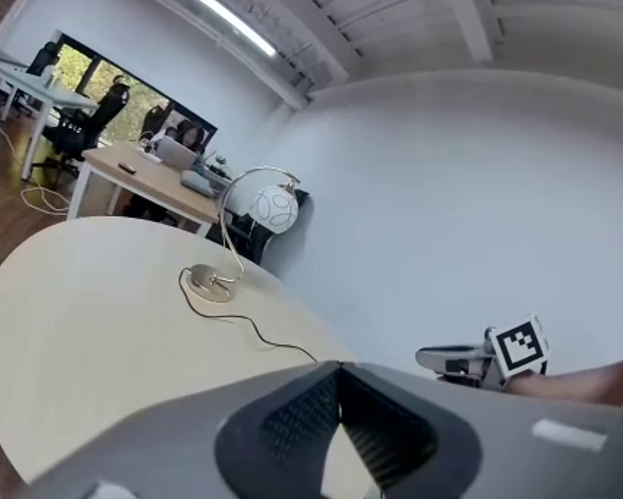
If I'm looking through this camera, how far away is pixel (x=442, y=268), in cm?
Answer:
91.8 centimeters.
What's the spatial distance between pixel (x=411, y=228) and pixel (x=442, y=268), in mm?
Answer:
293 millimeters.
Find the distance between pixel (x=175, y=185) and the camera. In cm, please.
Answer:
119.2 centimeters.
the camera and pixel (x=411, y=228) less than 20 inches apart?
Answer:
No.
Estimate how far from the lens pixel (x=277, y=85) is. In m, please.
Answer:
2.817 meters.
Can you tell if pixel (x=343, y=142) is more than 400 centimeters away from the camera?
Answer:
No.
